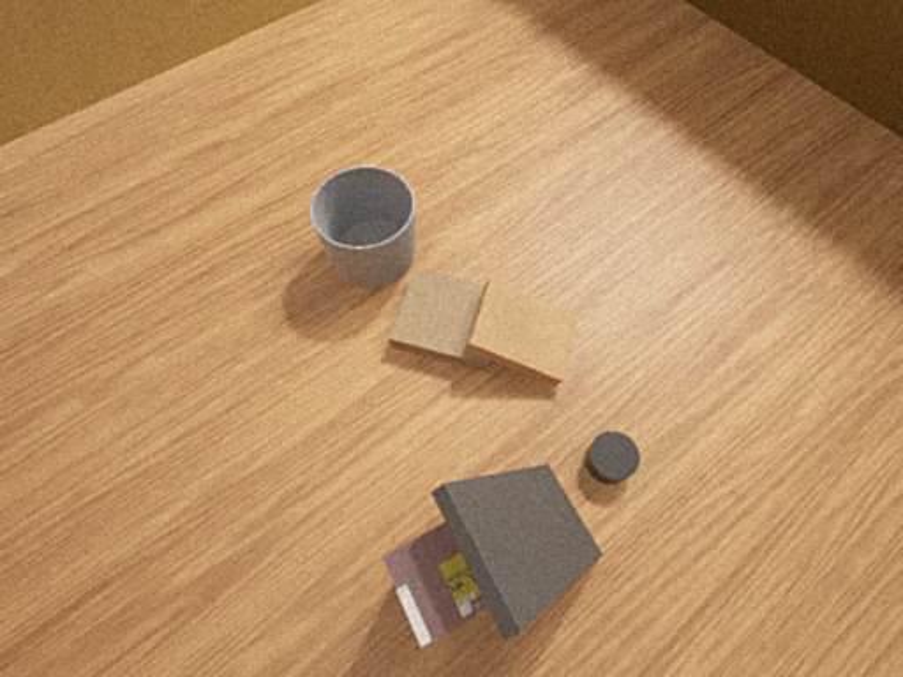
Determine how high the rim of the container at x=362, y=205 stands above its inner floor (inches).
Approximately 3 in
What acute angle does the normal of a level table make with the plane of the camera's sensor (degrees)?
Approximately 64°
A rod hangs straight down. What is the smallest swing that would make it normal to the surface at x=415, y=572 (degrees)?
Approximately 0°
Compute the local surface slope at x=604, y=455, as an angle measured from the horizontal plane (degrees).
Approximately 0°
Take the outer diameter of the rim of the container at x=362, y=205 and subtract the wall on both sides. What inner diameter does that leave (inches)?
Approximately 4 in
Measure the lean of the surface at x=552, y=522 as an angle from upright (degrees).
Approximately 32°
